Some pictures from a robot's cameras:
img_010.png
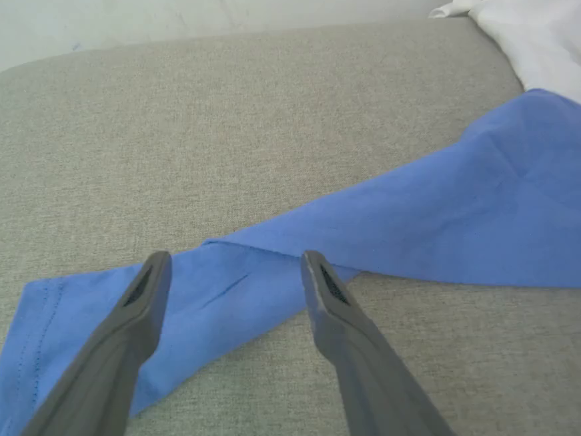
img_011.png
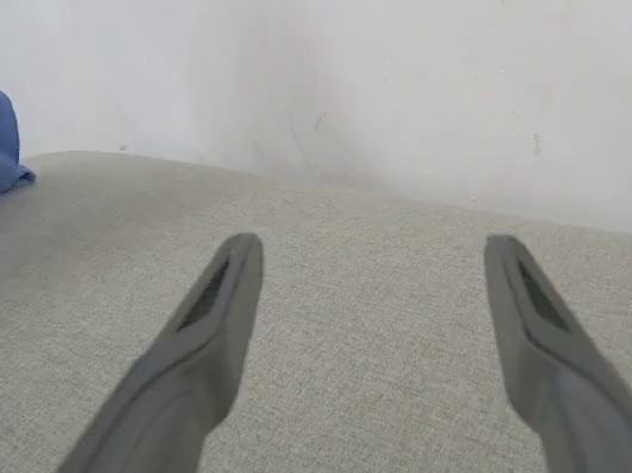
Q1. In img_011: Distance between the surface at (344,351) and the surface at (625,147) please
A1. 31.4 cm

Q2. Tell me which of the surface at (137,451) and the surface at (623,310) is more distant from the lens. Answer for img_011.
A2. The surface at (623,310)

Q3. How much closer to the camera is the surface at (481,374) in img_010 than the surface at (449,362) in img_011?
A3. 11.8 cm

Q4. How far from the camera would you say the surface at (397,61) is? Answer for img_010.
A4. 26.9 cm

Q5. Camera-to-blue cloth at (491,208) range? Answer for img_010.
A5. 17.7 cm

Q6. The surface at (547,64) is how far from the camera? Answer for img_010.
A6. 25.1 cm

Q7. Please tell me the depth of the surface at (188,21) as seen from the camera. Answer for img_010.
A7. 42.6 cm

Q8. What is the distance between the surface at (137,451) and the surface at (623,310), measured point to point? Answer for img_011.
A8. 27.2 cm

